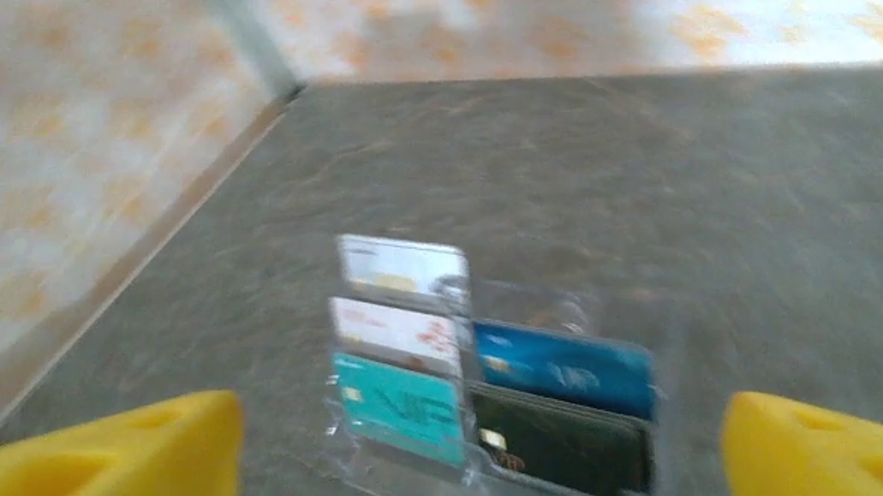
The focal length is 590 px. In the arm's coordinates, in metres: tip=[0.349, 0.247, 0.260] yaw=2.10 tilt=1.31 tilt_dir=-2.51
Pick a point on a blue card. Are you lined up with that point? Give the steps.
Blue card: pixel (566, 364)
Where the gripper would land, going straight down: below the picture
Error right in the picture ≈ -0.019 m
Error up in the picture ≈ 0.107 m
Picture right, in the arm's axes = (cos(yaw), sin(yaw)) = (cos(2.10), sin(2.10)) = (-0.505, 0.863)
Picture up, in the arm's axes = (-sin(yaw), cos(yaw)) = (-0.863, -0.505)
Move = error right * picture right + error up * picture up = -0.019 * (-0.505, 0.863) + 0.107 * (-0.863, -0.505) = (-0.083, -0.070) m
Goal = tip + move = (0.349, 0.247) + (-0.083, -0.070) = (0.266, 0.177) m
Distance to move = sqrt((-0.083)^2 + (-0.070)^2) = 0.109 m
Lined up (within 0.02 m)? 0.109 >= 0.02, so no
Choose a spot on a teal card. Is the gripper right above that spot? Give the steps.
Teal card: pixel (401, 405)
Where the gripper would land, going straight down: below the picture
Error right in the picture ≈ -0.119 m
Error up in the picture ≈ 0.119 m
Picture right, in the arm's axes = (cos(yaw), sin(yaw)) = (cos(2.10), sin(2.10)) = (-0.505, 0.863)
Picture up, in the arm's axes = (-sin(yaw), cos(yaw)) = (-0.863, -0.505)
Move = error right * picture right + error up * picture up = -0.119 * (-0.505, 0.863) + 0.119 * (-0.863, -0.505) = (-0.043, -0.163) m
Goal = tip + move = (0.349, 0.247) + (-0.043, -0.163) = (0.306, 0.084) m
Distance to move = sqrt((-0.043)^2 + (-0.163)^2) = 0.169 m
Lined up (within 0.02 m)? 0.169 >= 0.02, so no
